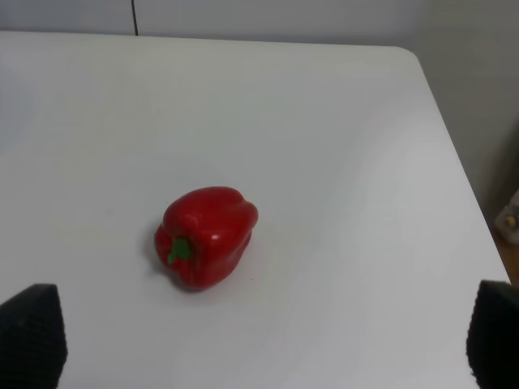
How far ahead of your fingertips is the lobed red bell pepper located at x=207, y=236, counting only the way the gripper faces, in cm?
23.4 centimetres
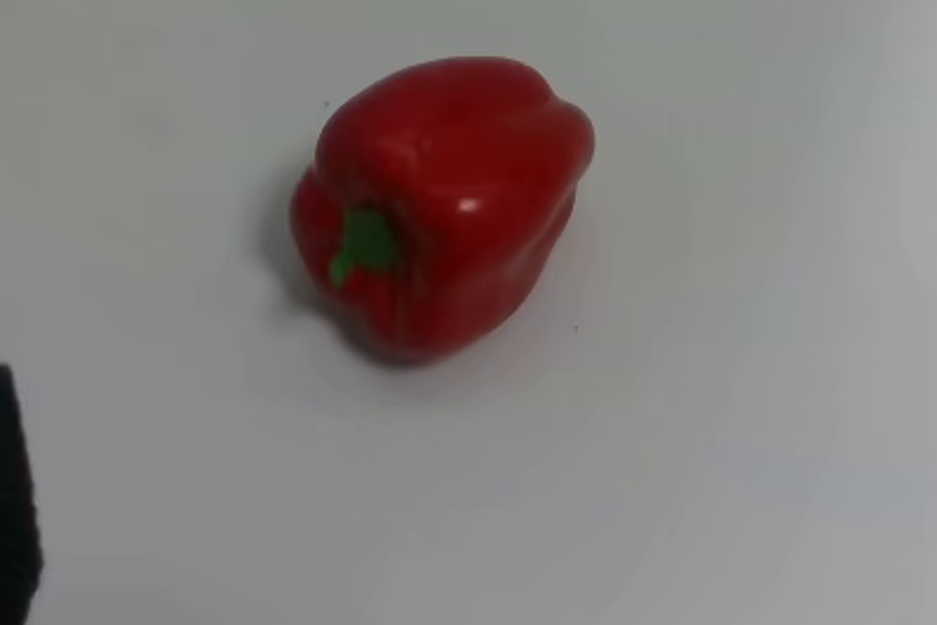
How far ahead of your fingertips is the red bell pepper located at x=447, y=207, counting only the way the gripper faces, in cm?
23.1 centimetres
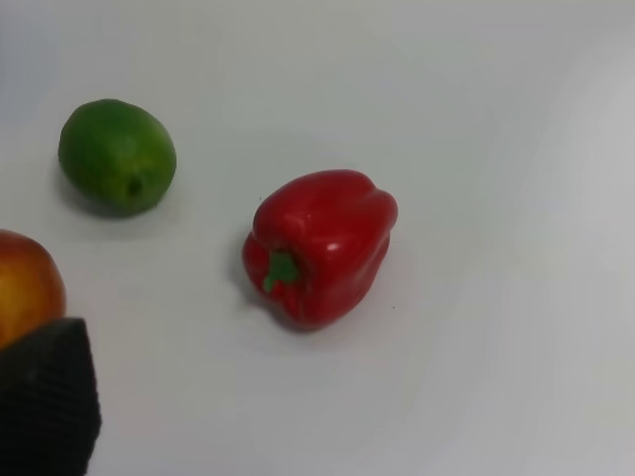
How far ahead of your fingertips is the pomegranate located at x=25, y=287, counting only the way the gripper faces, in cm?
21.9 centimetres
